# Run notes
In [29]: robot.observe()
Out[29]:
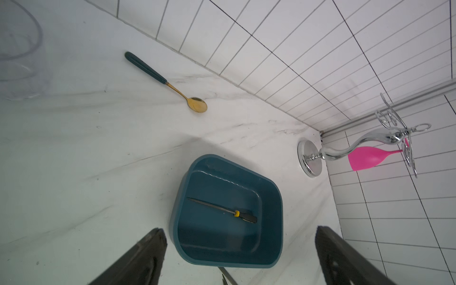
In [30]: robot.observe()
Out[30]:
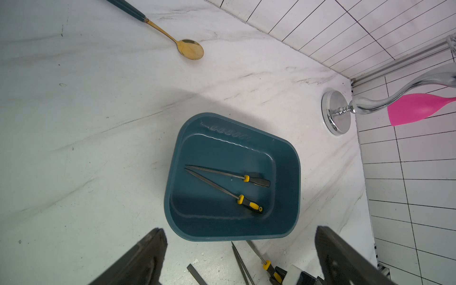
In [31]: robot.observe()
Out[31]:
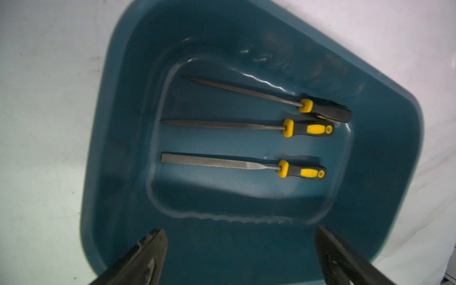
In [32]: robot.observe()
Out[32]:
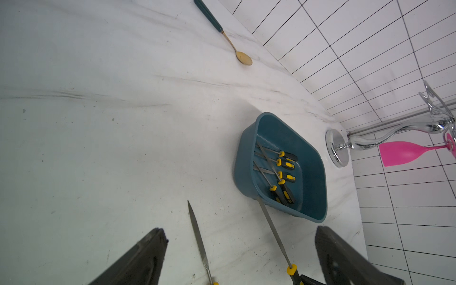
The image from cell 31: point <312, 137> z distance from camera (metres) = 0.18
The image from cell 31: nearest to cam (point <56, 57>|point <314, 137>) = point <56, 57>
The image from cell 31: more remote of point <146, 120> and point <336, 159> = point <336, 159>
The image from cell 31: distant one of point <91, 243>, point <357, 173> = point <357, 173>
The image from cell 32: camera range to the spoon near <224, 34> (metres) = 0.40
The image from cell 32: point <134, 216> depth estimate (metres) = 0.20
